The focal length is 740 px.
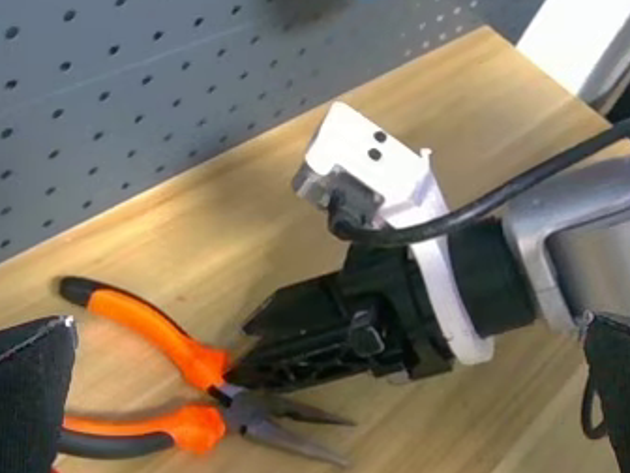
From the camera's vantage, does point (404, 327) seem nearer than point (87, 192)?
Yes

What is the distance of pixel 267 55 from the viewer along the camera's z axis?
0.411 metres

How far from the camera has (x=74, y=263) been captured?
365 mm

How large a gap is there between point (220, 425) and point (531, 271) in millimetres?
153

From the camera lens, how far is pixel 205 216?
41.2 centimetres

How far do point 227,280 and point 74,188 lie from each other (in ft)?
0.302

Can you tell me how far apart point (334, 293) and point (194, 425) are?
0.288ft

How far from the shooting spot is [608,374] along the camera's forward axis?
0.102 m

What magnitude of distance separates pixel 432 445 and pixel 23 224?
23.0cm

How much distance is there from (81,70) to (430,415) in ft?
0.781

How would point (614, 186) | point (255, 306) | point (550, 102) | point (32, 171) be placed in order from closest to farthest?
point (614, 186) → point (32, 171) → point (255, 306) → point (550, 102)

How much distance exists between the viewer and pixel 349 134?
296 millimetres

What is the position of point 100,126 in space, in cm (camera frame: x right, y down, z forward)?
(-10.1, -5.1, 34.2)

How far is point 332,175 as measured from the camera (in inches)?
11.52

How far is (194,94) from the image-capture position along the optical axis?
0.383 meters

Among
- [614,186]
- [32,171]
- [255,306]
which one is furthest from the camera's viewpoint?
[255,306]

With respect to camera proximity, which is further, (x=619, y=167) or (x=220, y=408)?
(x=220, y=408)

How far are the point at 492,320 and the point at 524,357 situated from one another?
14.7cm

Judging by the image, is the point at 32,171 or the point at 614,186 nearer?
the point at 614,186

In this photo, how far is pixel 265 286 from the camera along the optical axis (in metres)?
0.397

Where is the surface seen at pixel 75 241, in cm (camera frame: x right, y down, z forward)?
(-12.4, 0.2, 37.5)

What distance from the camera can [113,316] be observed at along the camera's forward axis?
1.137 feet

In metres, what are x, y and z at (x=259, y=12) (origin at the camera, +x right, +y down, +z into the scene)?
(-0.029, -0.112, 0.375)
